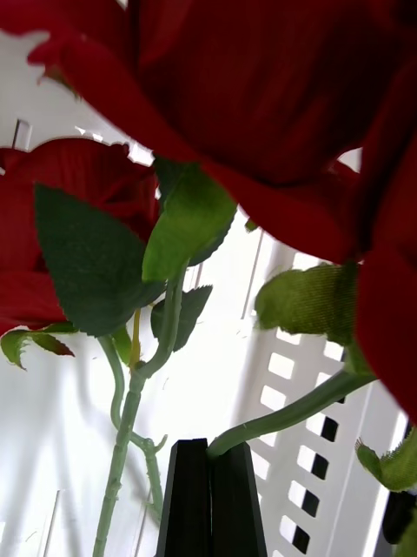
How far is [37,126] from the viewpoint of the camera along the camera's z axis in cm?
15.0

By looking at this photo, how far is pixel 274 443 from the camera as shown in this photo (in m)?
0.242

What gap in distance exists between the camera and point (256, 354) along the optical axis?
25.9 cm

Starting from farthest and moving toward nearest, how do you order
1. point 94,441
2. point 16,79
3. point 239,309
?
1. point 239,309
2. point 94,441
3. point 16,79

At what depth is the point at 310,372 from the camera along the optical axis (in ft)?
0.758

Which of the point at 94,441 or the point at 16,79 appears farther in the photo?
the point at 94,441

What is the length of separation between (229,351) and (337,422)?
0.083m

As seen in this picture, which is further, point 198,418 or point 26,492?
point 198,418

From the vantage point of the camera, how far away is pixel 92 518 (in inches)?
7.84

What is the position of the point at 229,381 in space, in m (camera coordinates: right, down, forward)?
(0.019, 0.075, 0.251)

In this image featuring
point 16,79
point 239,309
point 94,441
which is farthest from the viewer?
point 239,309

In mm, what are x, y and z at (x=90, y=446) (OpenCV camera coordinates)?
(-64, 94, 191)

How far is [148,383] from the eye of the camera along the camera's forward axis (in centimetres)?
20.7

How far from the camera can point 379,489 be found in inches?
7.56

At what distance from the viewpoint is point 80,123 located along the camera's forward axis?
160mm

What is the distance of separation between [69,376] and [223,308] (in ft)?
0.353

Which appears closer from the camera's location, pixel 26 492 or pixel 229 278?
pixel 26 492

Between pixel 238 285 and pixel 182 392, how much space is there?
0.270 ft

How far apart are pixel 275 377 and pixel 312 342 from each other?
3.9 centimetres

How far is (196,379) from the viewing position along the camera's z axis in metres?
0.231

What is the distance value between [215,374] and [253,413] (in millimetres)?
48

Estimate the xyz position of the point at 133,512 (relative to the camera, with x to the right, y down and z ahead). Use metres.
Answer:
(-0.045, 0.148, 0.216)

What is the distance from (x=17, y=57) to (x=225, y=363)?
20.7cm
